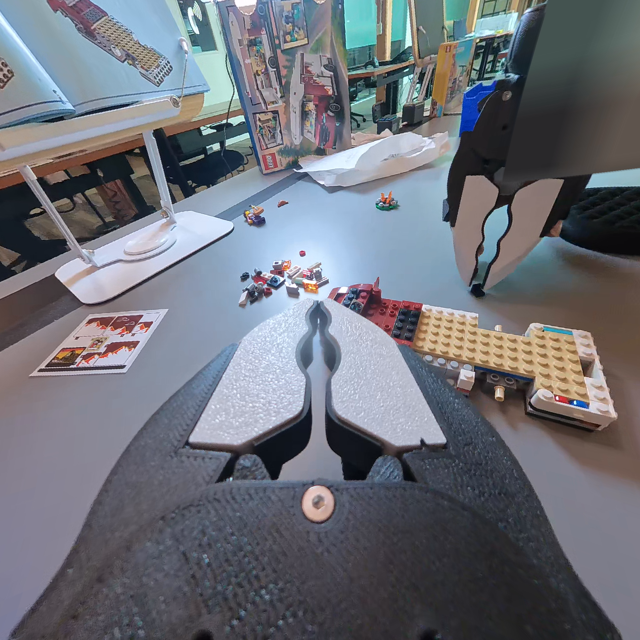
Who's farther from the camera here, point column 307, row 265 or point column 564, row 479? Point column 307, row 265 sits farther back.
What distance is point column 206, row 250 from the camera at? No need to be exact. Estimated at 15 inches.
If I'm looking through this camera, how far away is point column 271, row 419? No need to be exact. It's 3 inches away.
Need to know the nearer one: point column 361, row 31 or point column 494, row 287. Point column 494, row 287 is nearer the lens.
